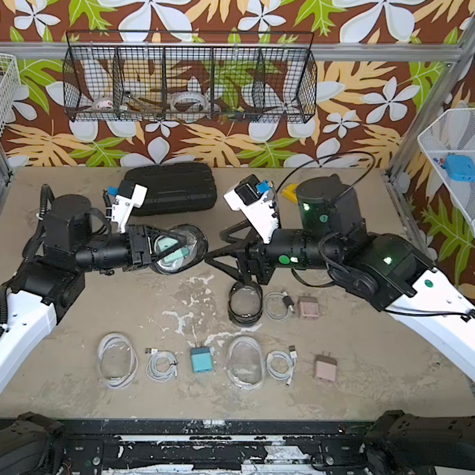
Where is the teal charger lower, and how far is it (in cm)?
(201, 358), 86.4 cm
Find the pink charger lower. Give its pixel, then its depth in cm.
(326, 366), 85.5 cm
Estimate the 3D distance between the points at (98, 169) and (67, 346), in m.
0.552
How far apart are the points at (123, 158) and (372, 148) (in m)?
0.751
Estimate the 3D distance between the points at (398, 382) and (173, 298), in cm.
51.2
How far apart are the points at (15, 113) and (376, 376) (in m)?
1.090
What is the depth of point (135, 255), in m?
0.619
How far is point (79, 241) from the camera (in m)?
0.594
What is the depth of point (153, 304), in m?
0.964
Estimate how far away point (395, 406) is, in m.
0.835
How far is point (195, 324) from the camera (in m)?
0.930
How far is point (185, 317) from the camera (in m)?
0.939
